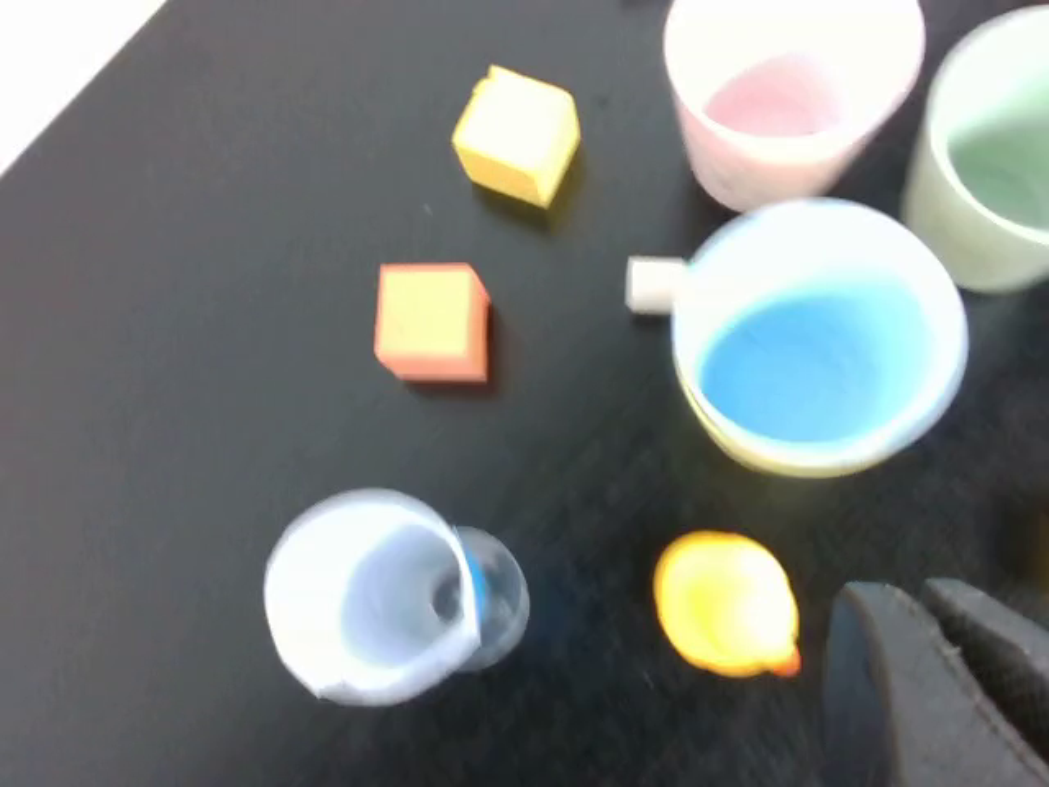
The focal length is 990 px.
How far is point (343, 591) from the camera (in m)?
0.303
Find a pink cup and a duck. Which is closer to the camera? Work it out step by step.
Pink cup: at (784, 86), depth ≈ 42.4 cm
Duck: at (726, 607), depth ≈ 34.9 cm
Comparison: 34.9 < 42.4
Closer to the camera: duck
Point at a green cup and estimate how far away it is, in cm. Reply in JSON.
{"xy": [1000, 228], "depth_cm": 33.4}
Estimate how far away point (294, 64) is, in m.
0.480
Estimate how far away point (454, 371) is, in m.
0.400
